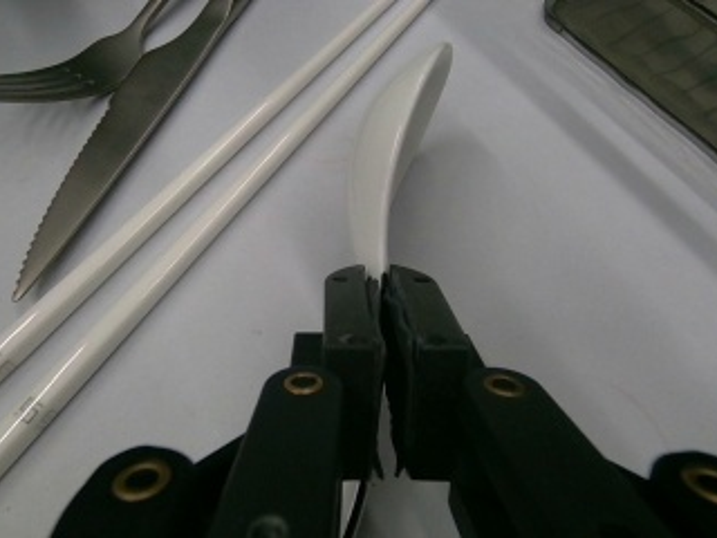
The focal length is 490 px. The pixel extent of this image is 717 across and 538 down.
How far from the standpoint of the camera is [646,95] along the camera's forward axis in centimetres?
16.4

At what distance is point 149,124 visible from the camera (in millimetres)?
152

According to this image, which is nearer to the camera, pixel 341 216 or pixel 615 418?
pixel 615 418

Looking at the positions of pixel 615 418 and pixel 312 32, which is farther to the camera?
pixel 312 32

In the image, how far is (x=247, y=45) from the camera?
0.175 m

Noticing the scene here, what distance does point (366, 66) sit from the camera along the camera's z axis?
0.172 metres

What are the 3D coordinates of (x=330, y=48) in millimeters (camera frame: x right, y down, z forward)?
(-10, -80, 175)

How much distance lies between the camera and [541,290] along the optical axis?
13.4 centimetres

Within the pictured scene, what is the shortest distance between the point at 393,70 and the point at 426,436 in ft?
0.453

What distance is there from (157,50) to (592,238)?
156mm

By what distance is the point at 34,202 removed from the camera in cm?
14.2

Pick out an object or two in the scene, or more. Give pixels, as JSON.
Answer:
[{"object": "spoon", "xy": [395, 144]}]

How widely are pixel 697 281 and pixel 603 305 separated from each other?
0.091 ft

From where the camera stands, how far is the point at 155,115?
154mm

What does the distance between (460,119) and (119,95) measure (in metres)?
0.114

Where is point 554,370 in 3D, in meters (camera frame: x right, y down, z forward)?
(0.048, 0.025, 0.124)

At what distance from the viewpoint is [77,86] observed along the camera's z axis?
159mm
